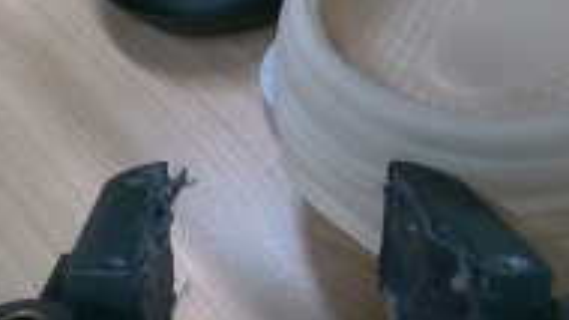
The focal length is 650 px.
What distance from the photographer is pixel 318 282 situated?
0.509 ft

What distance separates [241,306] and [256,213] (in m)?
0.03

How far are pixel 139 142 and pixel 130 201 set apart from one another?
0.10 m

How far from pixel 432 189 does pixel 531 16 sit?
0.07m

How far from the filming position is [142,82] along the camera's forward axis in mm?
201

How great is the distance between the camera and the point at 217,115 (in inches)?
7.46

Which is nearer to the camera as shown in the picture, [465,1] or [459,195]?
[459,195]

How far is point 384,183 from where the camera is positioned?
0.346 ft

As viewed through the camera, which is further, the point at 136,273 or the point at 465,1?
the point at 465,1

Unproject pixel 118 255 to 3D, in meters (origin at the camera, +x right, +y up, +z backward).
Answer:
(-0.020, -0.011, -0.076)

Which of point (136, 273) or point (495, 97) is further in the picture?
point (495, 97)

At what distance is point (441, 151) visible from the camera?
0.312ft

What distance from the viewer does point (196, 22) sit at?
0.19 meters

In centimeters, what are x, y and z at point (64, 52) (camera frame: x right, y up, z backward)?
(-7.4, 3.6, -21.3)

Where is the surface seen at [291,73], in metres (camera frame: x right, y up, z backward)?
(0.001, 0.016, -0.120)

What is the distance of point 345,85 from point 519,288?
4.6 centimetres

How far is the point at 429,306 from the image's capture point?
3.32 inches

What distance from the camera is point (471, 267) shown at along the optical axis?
74 millimetres

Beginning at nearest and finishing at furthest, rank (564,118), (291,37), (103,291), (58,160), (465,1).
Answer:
(103,291)
(564,118)
(291,37)
(465,1)
(58,160)

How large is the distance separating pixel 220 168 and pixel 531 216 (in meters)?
0.09

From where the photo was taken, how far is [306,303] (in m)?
0.15

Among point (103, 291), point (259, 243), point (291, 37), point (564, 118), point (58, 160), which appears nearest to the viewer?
point (103, 291)
